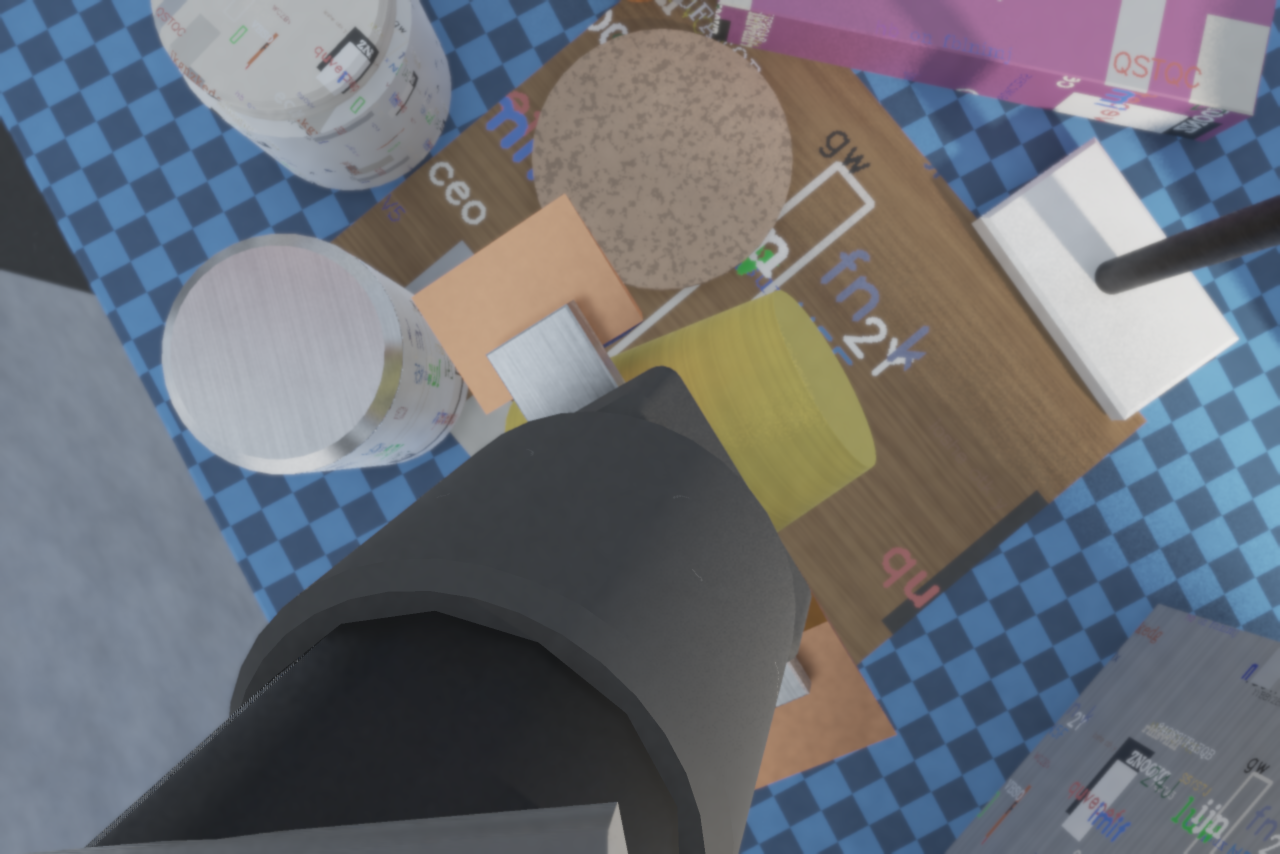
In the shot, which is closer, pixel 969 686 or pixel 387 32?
pixel 387 32

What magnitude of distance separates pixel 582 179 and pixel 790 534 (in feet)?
0.516

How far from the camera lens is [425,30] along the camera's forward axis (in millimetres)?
360

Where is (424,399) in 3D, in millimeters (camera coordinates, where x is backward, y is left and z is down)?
(-334, 67, -9)

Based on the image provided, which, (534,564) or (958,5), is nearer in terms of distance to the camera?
(534,564)

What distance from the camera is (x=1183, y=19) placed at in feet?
1.242

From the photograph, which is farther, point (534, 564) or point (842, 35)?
point (842, 35)

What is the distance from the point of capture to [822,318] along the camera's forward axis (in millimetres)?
413

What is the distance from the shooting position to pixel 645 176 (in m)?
0.409

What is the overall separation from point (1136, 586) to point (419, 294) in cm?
30.9

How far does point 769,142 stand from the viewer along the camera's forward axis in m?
0.409

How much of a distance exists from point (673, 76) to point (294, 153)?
0.474 feet

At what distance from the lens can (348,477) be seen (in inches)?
16.24

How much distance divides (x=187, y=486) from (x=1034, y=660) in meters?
0.914

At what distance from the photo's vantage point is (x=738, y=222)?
1.341 ft

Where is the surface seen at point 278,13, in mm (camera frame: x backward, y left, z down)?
(-317, 107, -122)

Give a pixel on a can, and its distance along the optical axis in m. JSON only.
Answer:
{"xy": [306, 360], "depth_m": 0.290}

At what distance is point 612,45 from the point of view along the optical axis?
41.0cm
